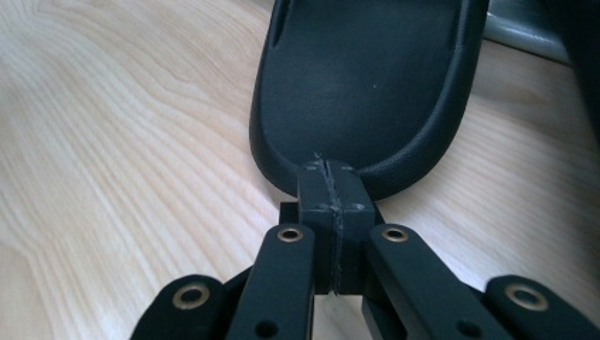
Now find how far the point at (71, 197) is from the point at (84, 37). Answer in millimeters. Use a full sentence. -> The point at (84, 37) and the point at (71, 197) sit about 158 mm from each other.
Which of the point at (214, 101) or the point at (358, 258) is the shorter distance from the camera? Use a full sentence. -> The point at (214, 101) and the point at (358, 258) differ in depth, and the closer of them is the point at (358, 258).
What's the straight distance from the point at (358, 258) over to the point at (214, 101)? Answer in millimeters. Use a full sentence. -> As the crow flies, the point at (358, 258) to the point at (214, 101) is 133 mm.
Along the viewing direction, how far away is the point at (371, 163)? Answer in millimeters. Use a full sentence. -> The camera depth at the point at (371, 163) is 98 mm.
